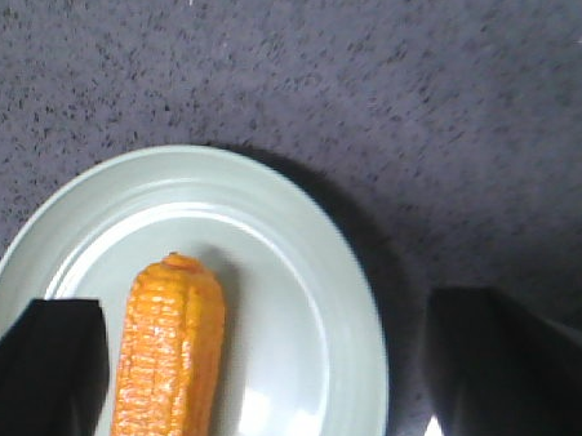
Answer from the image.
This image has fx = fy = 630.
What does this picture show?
A bumpy orange object that looks like an ear of corn lies on a pale plate, with dark, blurry gripper fingers at the lower edges of the view.
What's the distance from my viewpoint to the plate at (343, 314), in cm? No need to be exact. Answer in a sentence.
That's 27 centimetres.
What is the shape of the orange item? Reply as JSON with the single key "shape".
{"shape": "elongated with a rounded end"}
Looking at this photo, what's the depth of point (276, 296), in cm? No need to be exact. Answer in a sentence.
I'd estimate 29 centimetres.
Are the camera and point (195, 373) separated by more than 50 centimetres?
nope
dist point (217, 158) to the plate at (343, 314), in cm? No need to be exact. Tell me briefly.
Roughly 9 centimetres in a straight line.
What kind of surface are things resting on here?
They are on a dark grey, speckled surface.
